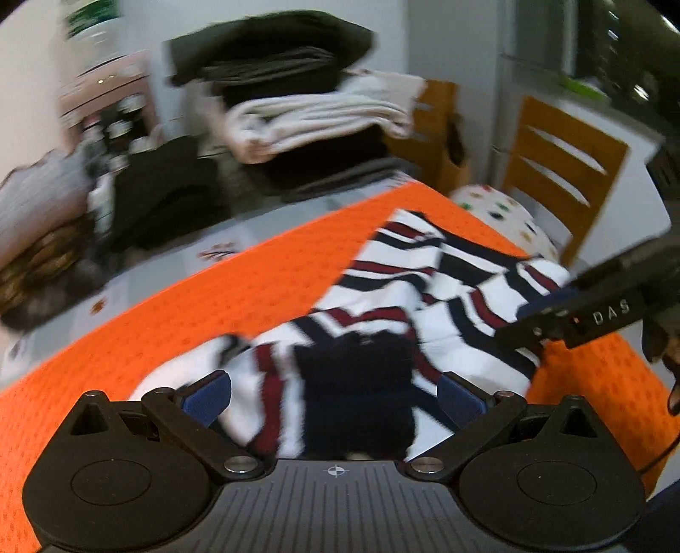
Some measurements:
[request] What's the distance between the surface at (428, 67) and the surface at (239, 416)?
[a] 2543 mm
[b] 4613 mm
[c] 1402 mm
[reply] [c]
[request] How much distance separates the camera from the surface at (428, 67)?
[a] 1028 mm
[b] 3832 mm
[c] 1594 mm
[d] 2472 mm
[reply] [a]
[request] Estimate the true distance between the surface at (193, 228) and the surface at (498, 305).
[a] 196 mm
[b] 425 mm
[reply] [b]
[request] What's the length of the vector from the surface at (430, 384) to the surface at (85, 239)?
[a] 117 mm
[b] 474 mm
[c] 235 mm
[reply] [b]
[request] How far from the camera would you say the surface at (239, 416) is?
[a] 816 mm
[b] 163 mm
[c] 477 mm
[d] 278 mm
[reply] [b]
